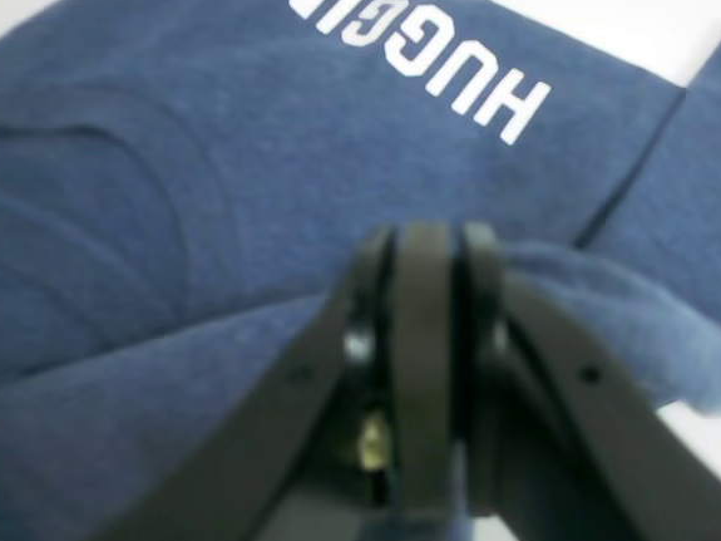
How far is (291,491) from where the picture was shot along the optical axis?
0.070m

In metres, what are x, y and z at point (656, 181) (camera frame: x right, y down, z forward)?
(0.124, -0.037, 0.277)

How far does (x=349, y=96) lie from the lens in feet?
1.047

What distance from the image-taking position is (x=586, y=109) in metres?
0.304

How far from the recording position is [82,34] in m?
0.351

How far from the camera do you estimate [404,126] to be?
31.2 cm

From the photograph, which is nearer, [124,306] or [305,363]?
[305,363]

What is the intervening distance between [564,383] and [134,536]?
0.159 feet

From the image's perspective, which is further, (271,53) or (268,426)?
(271,53)

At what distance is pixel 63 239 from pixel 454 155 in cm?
16.5

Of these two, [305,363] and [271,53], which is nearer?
[305,363]

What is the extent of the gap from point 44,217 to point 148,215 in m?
0.041

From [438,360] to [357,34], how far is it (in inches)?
10.71

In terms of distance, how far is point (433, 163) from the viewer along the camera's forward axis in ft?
0.989

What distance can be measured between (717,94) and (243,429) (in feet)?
0.971

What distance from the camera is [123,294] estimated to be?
286mm

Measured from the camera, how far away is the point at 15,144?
0.317 metres

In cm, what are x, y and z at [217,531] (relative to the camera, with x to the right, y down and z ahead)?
(-1.3, 2.4, 6.3)

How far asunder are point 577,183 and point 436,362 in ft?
0.696

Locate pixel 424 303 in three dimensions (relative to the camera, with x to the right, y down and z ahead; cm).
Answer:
(0.9, 0.5, 9.8)

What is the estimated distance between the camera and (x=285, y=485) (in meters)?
0.070
